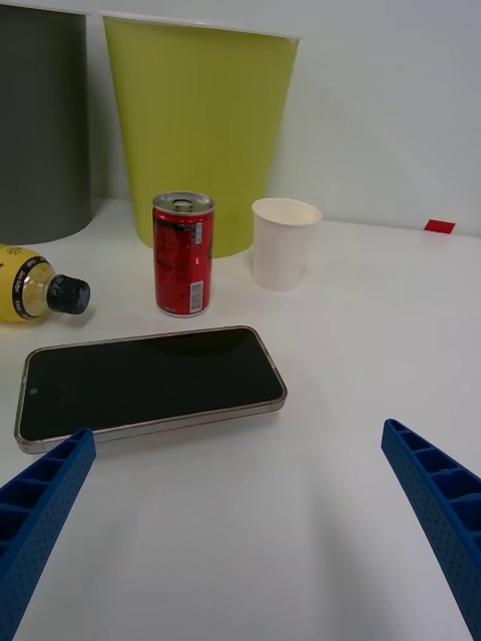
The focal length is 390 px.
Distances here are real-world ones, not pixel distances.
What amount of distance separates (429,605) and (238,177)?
38.9 centimetres

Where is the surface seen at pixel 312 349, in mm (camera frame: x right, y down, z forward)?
(66, 25, 357)

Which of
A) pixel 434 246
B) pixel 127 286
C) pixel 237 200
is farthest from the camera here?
pixel 434 246

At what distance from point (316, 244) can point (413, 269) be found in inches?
5.12

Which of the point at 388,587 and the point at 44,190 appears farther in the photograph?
the point at 44,190

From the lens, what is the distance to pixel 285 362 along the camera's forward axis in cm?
33.9

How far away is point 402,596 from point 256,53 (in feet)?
1.35

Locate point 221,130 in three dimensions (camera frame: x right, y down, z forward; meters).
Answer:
(-0.017, -0.187, 0.384)

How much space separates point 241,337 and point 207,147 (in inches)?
8.28

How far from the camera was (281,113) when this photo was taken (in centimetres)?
42.5

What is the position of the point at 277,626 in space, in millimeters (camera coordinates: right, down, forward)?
(18, 146, 186)

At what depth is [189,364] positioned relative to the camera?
0.886 ft

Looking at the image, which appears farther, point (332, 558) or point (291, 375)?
point (291, 375)

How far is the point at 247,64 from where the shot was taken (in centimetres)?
34.9

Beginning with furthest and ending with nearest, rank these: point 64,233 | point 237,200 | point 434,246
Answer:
point 434,246
point 64,233
point 237,200

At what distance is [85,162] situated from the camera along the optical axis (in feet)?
1.55

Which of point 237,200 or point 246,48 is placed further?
point 237,200

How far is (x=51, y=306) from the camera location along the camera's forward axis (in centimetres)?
32.4

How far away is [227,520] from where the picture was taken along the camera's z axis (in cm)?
22.5

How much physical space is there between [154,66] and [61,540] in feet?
1.22

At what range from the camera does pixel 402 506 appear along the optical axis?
24.1cm

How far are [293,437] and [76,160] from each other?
0.39 meters

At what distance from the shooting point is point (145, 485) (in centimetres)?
23.6
